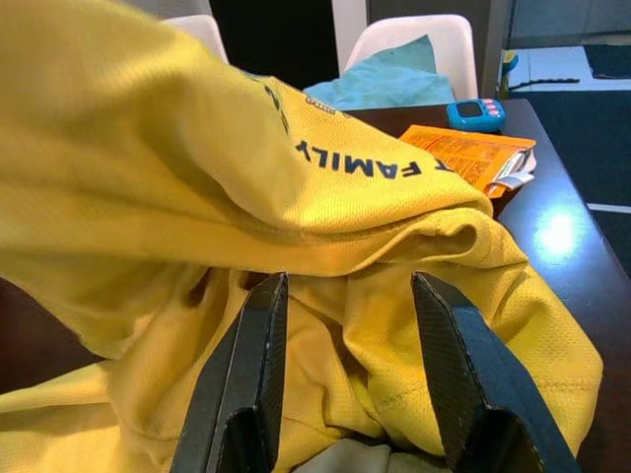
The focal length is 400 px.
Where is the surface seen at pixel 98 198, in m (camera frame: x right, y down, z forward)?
(-0.057, -0.009, 0.107)

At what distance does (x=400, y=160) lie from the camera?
0.657ft

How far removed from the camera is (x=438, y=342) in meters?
0.09

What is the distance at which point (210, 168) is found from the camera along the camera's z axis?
0.12 metres

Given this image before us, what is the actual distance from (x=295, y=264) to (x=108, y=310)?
7.0 cm

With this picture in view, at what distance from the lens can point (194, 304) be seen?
6.79 inches

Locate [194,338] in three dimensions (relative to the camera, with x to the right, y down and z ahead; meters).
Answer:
(-0.051, 0.045, 0.173)

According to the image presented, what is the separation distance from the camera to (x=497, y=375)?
0.07 metres

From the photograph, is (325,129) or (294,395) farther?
(325,129)

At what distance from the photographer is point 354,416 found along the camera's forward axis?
161mm

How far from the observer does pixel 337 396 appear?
161 millimetres

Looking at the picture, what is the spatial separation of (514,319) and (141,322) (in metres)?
0.15

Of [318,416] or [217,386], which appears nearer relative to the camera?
[217,386]

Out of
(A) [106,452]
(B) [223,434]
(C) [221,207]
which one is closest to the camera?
(B) [223,434]

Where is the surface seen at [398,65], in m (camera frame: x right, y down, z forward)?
(0.191, -0.372, 0.894)

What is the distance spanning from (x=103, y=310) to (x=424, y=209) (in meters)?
0.13

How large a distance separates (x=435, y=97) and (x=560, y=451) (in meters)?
0.81

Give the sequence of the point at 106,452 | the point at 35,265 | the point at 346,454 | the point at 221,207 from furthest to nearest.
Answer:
1. the point at 106,452
2. the point at 346,454
3. the point at 221,207
4. the point at 35,265

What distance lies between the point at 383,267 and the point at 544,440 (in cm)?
11.1

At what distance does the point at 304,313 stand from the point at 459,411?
10.5cm

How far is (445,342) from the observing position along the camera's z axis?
8.6 centimetres

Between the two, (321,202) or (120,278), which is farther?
(321,202)

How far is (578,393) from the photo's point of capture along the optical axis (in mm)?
151
